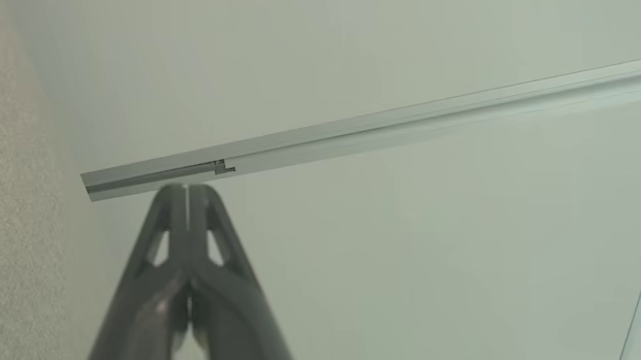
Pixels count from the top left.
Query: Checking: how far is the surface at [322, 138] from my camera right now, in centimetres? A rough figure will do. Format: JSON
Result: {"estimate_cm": 83}
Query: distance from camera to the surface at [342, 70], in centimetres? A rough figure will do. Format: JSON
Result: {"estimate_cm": 76}
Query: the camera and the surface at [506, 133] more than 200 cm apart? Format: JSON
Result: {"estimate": false}
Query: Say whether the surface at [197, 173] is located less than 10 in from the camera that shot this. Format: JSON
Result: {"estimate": false}
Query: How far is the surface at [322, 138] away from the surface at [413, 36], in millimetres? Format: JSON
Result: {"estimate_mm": 202}
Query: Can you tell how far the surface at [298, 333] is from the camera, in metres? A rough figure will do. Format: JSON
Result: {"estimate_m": 1.07}
